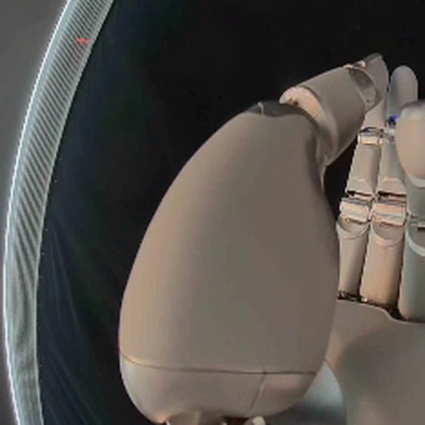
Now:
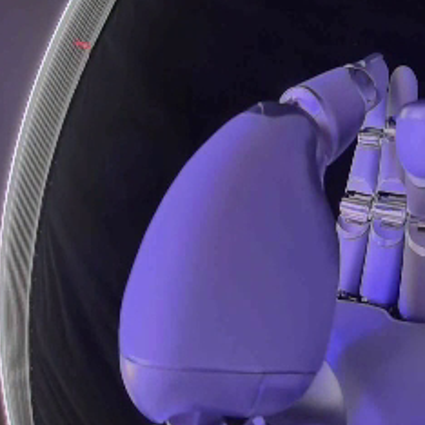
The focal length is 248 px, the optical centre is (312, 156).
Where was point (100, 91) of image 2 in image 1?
[103, 87]
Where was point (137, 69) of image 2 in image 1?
[139, 63]
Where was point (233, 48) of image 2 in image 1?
[235, 36]
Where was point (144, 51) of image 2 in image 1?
[145, 44]
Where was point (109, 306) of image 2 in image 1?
[117, 299]
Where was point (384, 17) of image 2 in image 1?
[385, 0]
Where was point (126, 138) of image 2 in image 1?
[129, 132]
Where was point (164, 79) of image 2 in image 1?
[166, 70]
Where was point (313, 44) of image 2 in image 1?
[315, 29]
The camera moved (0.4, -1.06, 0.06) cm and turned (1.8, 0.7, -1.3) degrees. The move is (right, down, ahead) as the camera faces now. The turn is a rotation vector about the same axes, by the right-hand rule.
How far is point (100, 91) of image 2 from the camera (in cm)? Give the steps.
Match in image 1: (103, 87)
Lens distortion: too large to triangulate
Depth ≈ 85.2 cm
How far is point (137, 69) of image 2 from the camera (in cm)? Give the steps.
Match in image 1: (139, 63)
Lens distortion: too large to triangulate
Depth ≈ 81.2 cm
